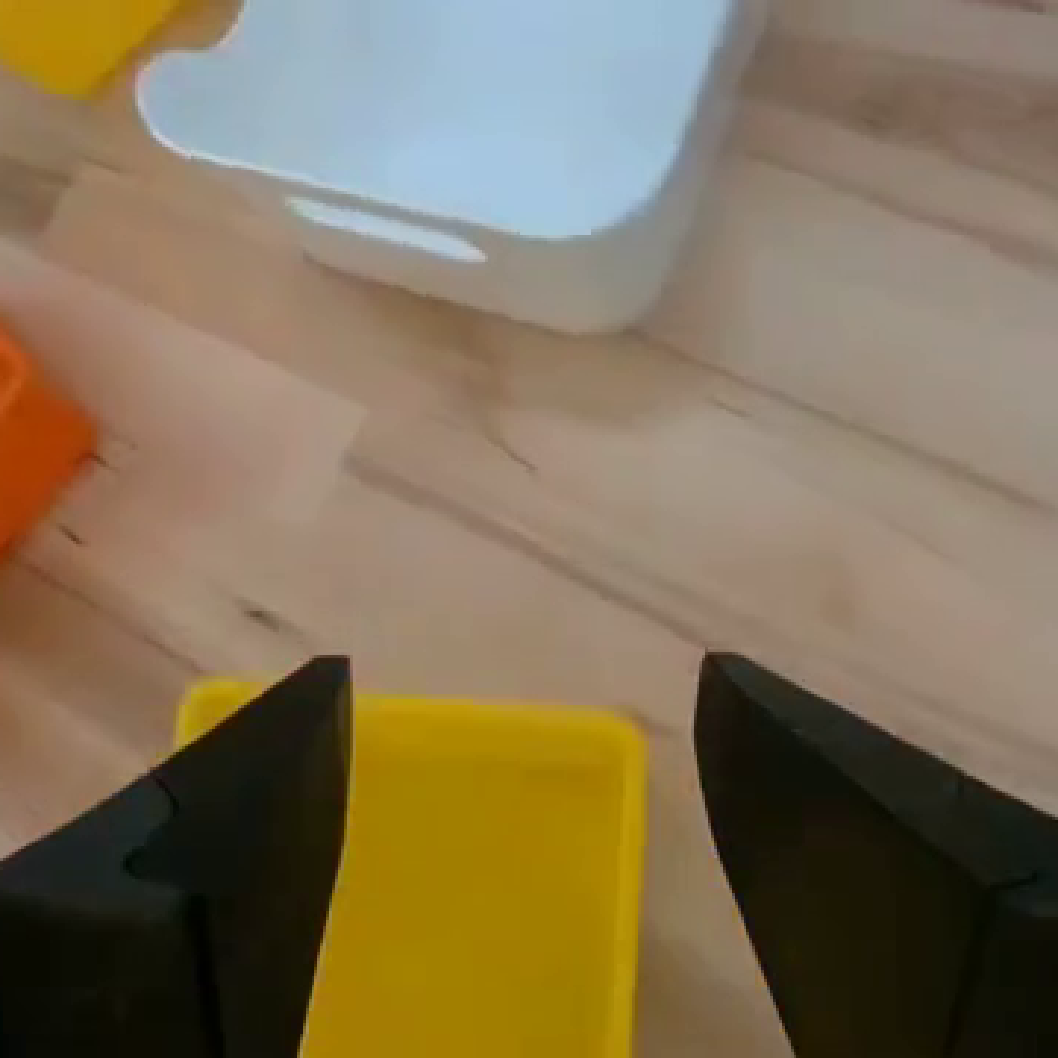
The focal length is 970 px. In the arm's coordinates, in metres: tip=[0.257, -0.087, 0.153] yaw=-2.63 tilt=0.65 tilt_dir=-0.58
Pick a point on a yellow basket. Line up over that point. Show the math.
Yellow basket: at (474, 968)
Spot straight below the gripper: (648, 724)
Error right in the image ≈ -0.057 m
Error up in the image ≈ -0.064 m
Image right, in the arm's axes = (cos(yaw), sin(yaw)) = (cos(-2.63), sin(-2.63)) = (-0.872, -0.490)
Image up, in the arm's axes = (-sin(yaw), cos(yaw)) = (0.490, -0.872)
Move = error right × image right + error up × image up = -0.057 × (-0.872, -0.490) + (-0.064) × (0.490, -0.872) = (0.018, 0.084) m
Goal = tip + move = (0.257, -0.087) + (0.018, 0.084) = (0.275, -0.003) m
Distance to move = √(0.018² + 0.084²) = 0.086 m
Already lined up (within 0.02 m)? 0.086 ≥ 0.02, so no
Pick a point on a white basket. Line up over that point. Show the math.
White basket: at (474, 136)
Spot straight below the gripper: (648, 724)
Error right in the image ≈ -0.051 m
Error up in the image ≈ 0.182 m
Image right, in the arm's axes = (cos(yaw), sin(yaw)) = (cos(-2.63), sin(-2.63)) = (-0.872, -0.490)
Image up, in the arm's axes = (-sin(yaw), cos(yaw)) = (0.490, -0.872)
Move = error right × image right + error up × image up = -0.051 × (-0.872, -0.490) + 0.182 × (0.490, -0.872) = (0.134, -0.134) m
Goal = tip + move = (0.257, -0.087) + (0.134, -0.134) = (0.391, -0.221) m
Distance to move = √(0.134² + (-0.134)²) = 0.190 m
Already lined up (within 0.02 m)? 0.190 ≥ 0.02, so no
